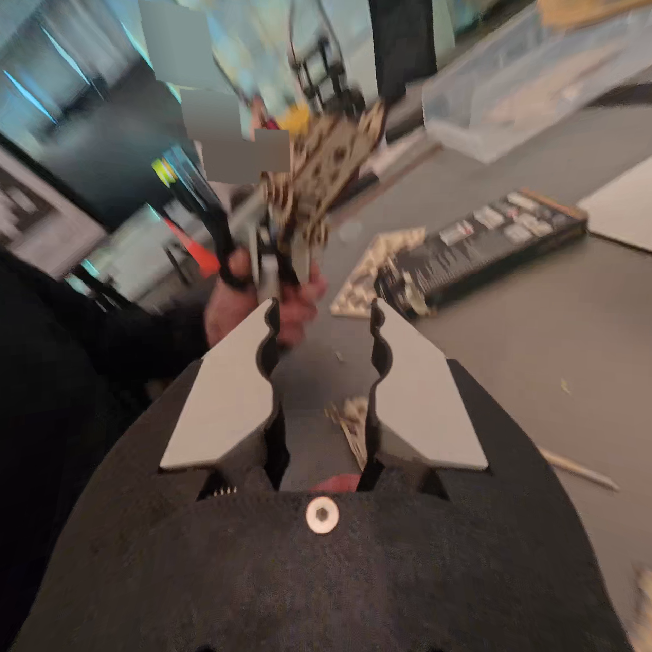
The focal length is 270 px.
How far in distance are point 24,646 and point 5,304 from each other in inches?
13.11

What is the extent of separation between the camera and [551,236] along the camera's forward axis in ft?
0.838

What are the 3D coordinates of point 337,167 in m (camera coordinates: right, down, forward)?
(0.006, -0.088, 0.152)

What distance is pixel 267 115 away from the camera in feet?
10.163

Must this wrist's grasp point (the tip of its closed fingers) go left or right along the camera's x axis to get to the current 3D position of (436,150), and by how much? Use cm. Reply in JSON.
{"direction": "right", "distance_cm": 22.1}

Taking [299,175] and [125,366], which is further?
[125,366]

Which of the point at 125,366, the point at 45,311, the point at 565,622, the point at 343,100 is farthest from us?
the point at 343,100

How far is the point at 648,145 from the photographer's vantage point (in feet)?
0.930

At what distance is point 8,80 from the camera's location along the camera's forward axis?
328.4 cm

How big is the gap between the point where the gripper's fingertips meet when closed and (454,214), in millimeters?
332

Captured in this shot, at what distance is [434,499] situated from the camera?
5.2 cm

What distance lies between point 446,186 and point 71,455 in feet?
1.905

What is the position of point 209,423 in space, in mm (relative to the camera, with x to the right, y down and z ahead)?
(-30, 25, 70)

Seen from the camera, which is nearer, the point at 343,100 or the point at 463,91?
the point at 463,91

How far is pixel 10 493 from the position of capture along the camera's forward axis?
0.191 m

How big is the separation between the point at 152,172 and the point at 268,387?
12.706 feet

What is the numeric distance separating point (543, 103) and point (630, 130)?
117 mm

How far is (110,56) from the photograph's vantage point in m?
3.325

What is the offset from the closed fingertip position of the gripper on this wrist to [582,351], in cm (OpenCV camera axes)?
(19.0, 3.4, 5.1)

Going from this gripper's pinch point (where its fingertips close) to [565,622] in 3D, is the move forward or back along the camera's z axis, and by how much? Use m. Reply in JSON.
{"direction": "back", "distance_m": 0.114}

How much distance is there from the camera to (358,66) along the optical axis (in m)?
3.872

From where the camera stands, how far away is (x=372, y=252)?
1.448 feet

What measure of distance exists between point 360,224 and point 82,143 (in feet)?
12.348

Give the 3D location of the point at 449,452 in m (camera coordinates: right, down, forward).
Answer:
(0.029, 0.030, 0.064)

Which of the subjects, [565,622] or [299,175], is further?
[299,175]

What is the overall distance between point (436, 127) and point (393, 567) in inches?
24.83

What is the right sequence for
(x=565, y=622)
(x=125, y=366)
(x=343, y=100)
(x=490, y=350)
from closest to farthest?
(x=565, y=622)
(x=490, y=350)
(x=125, y=366)
(x=343, y=100)
